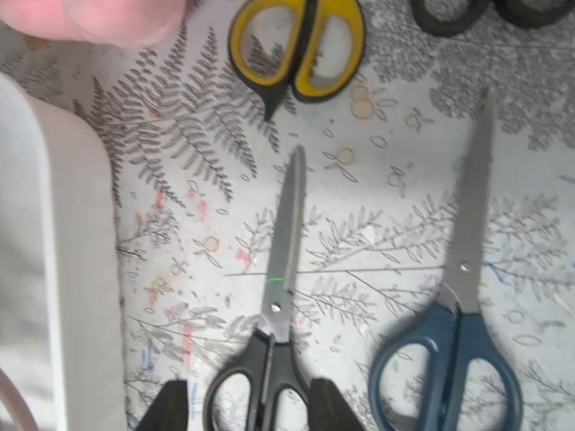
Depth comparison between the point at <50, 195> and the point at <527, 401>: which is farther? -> the point at <527, 401>
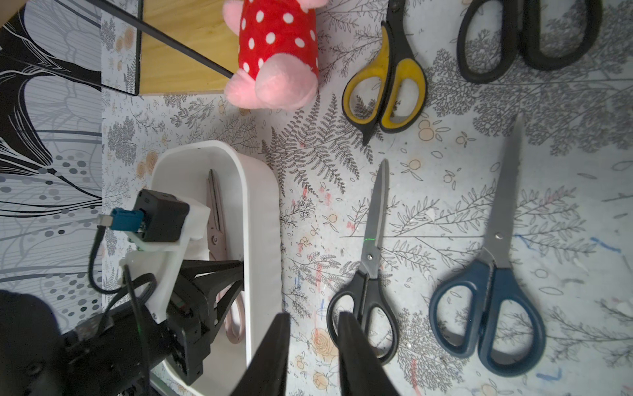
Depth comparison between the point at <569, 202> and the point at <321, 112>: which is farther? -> the point at <321, 112>
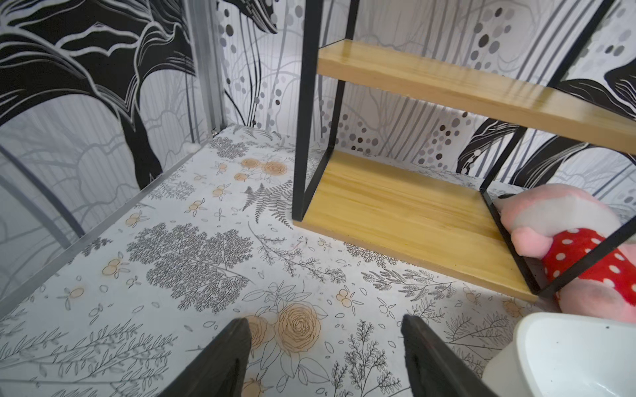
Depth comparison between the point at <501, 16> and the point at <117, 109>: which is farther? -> the point at <501, 16>
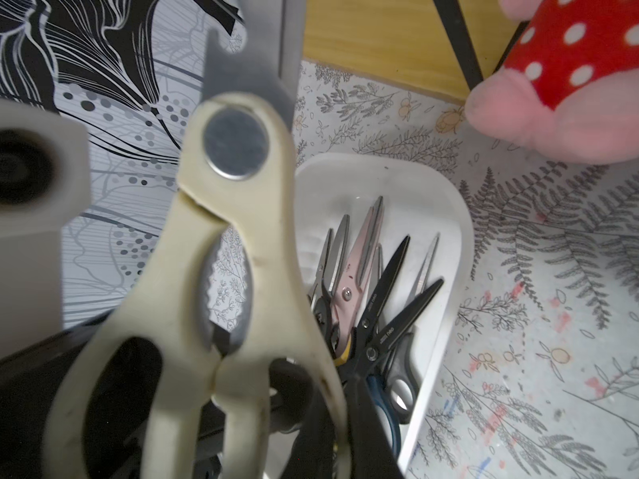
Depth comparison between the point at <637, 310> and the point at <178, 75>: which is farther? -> the point at <178, 75>
